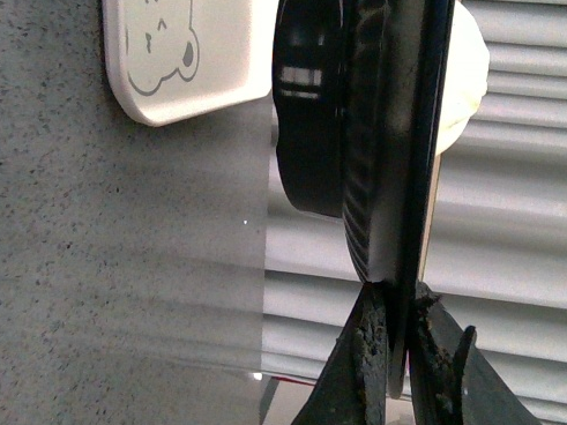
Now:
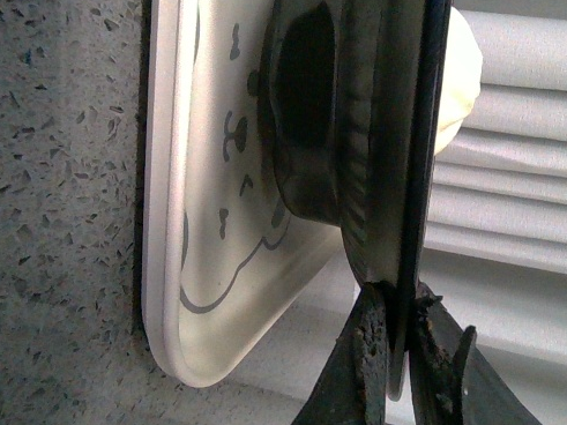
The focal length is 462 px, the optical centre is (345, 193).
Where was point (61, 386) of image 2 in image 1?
[70, 91]
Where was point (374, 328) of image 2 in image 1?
on the gripper
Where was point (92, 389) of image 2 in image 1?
[84, 105]
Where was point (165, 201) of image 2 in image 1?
[114, 3]
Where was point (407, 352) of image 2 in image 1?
on the gripper
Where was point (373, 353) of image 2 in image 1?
on the gripper
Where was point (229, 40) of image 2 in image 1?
out of view
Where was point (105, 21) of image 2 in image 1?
out of view
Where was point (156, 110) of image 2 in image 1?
out of view
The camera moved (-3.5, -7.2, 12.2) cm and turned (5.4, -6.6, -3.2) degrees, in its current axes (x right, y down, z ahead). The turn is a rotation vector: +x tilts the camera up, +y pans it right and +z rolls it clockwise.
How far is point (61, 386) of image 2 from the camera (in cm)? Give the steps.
Match in image 1: (70, 91)
Lens distortion: small
Corrected for the turn = (70, 91) rotated by (-5.4, 6.6, 3.2) degrees = (146, 128)
Parallax in y = 128 − 386 = -258 px
Pixels from centre = 128 − 193 = -65 px
Depth = (focal length × move down − pixels from centre × move ahead) / parallax = (462 × (-7.2) − (-65) × 12.2) / (-258) = (-3326.4 − (-793)) / (-258) = -2533.4 / (-258) = 9.8 cm
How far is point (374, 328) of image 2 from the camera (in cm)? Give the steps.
Match in image 1: it moves with the camera, so can't triangulate
Depth by eye ≈ 8.1 cm
